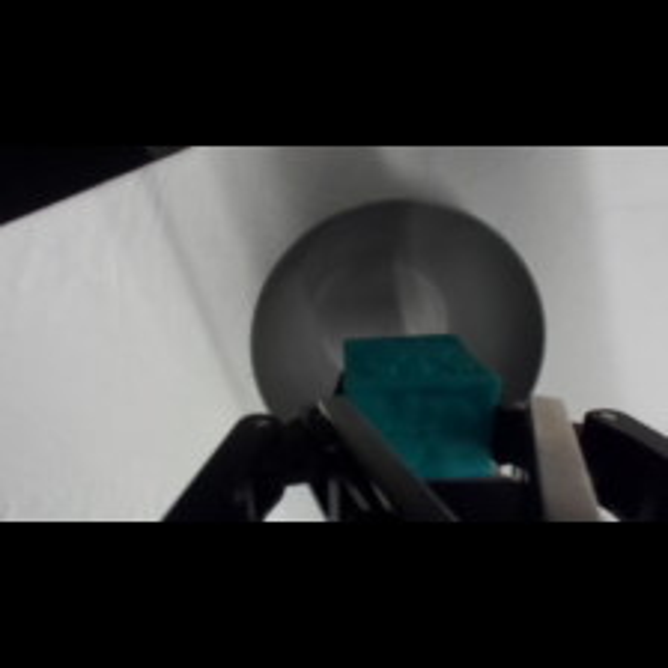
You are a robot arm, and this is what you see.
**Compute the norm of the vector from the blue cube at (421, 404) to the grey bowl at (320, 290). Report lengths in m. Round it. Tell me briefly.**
0.15 meters or so.

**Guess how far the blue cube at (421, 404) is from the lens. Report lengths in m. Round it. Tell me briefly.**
Somewhere near 0.12 meters.

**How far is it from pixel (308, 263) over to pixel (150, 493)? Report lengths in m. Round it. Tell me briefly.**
About 0.24 meters, straight-line.

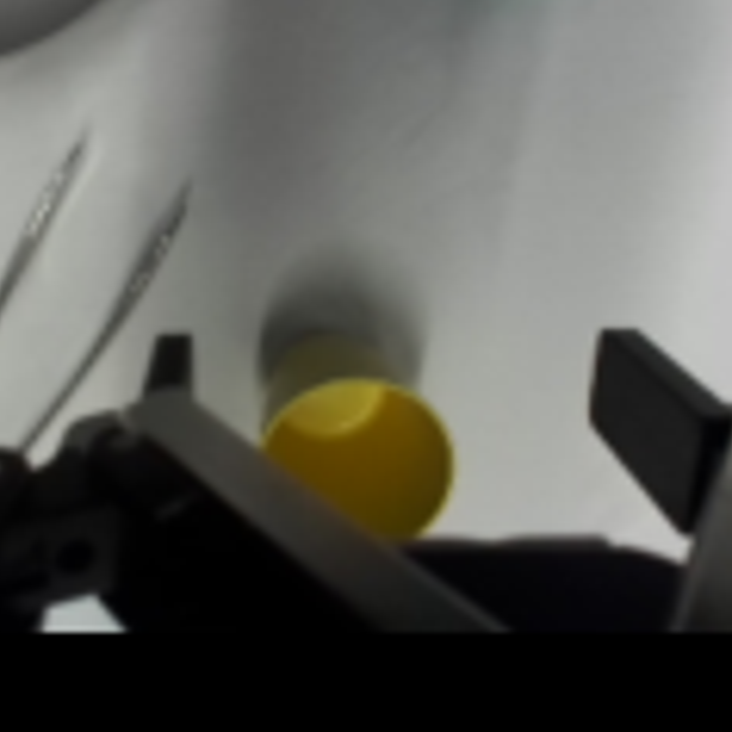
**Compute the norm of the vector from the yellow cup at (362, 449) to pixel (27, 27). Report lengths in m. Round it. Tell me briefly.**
0.24 meters or so.

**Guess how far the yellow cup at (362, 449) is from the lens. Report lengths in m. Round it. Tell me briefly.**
Somewhere near 0.37 meters.

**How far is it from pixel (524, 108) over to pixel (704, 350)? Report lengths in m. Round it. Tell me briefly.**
About 0.15 meters, straight-line.

